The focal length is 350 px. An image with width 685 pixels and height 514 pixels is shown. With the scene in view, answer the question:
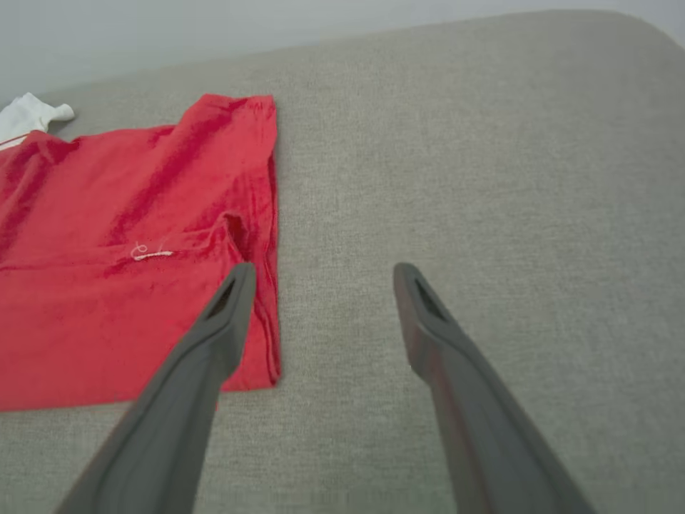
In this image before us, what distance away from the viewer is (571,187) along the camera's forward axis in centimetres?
23.0

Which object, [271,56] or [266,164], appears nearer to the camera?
[266,164]

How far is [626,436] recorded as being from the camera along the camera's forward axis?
6.44 inches

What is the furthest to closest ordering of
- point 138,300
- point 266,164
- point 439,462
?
1. point 266,164
2. point 138,300
3. point 439,462

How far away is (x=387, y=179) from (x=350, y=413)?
5.94 inches

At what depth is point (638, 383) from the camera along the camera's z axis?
173 millimetres

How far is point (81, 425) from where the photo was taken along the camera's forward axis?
18.5cm

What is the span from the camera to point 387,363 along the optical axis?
0.610 ft

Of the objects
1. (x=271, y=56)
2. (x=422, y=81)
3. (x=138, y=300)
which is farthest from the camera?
(x=271, y=56)

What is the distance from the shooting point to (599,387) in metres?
0.174

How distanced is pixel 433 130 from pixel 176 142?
19.8cm

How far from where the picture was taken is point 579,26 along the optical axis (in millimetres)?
333

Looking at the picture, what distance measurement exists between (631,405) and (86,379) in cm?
28.8

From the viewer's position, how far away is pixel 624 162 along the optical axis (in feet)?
0.781

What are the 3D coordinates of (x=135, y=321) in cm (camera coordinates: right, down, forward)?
(-12.6, 4.0, 20.5)

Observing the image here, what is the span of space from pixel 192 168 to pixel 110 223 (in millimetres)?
72

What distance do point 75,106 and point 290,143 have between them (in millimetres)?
282

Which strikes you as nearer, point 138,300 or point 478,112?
point 138,300

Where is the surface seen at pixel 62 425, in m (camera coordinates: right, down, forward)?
(-0.161, 0.097, 0.186)

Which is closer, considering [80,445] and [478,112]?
[80,445]

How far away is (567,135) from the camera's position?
9.93 inches

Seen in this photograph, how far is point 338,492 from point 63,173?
0.327 meters

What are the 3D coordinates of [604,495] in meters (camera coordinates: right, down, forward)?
(0.115, 0.104, 0.154)
